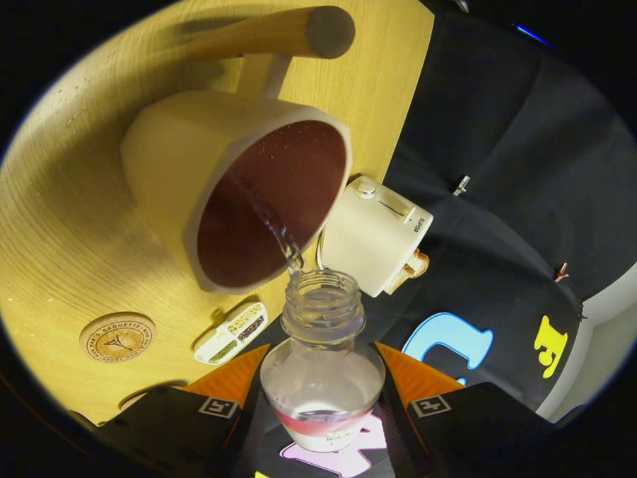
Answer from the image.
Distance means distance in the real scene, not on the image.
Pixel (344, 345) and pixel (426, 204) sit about 38.2 inches from each other.
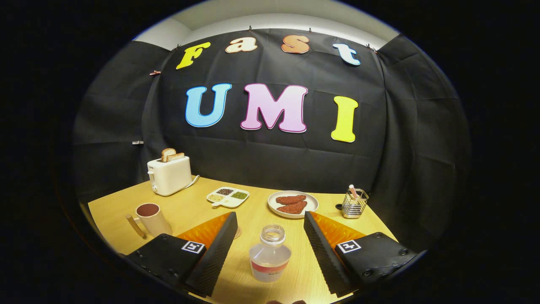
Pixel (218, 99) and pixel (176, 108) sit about 14.0 inches from each other.
